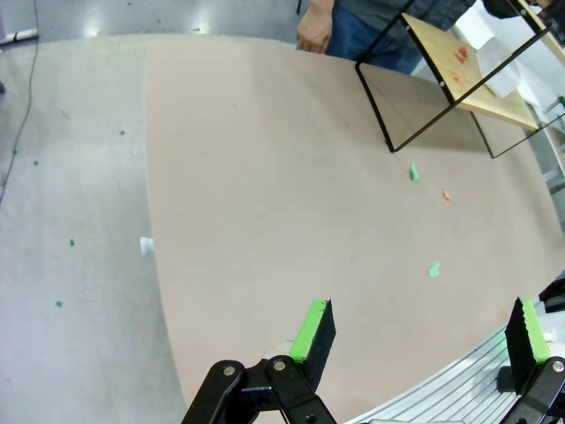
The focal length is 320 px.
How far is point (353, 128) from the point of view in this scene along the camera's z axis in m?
0.58

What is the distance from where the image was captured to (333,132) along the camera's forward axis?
55.1 cm

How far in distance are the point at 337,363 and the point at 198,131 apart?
38.5 centimetres

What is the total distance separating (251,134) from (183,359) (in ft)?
1.11

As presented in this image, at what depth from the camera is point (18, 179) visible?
2.789 ft

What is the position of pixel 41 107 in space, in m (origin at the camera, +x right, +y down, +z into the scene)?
(-1.017, -0.497, 0.958)

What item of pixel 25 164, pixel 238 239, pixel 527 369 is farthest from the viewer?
pixel 25 164

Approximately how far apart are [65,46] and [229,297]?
5.077ft

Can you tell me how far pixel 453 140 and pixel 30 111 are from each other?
59.19 inches

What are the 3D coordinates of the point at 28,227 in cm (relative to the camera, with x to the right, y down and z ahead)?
(-89.2, -0.4, 83.6)

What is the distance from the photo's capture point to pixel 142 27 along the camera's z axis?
134.8cm

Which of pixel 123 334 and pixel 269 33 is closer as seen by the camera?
pixel 123 334

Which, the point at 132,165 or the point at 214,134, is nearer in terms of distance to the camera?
the point at 214,134

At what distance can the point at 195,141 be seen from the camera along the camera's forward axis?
431 millimetres

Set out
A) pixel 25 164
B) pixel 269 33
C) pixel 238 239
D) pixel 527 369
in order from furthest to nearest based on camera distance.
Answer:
pixel 269 33, pixel 25 164, pixel 238 239, pixel 527 369

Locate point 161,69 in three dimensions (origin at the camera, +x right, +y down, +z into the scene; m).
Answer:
(-0.205, -0.255, 0.439)

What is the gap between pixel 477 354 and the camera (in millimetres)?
581

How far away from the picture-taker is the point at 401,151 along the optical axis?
0.61 meters

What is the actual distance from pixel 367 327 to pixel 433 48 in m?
0.50

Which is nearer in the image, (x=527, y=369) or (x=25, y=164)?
(x=527, y=369)

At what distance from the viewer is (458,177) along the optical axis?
66.5cm

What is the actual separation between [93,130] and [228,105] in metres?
0.92

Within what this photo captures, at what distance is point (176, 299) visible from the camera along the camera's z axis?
13.42 inches
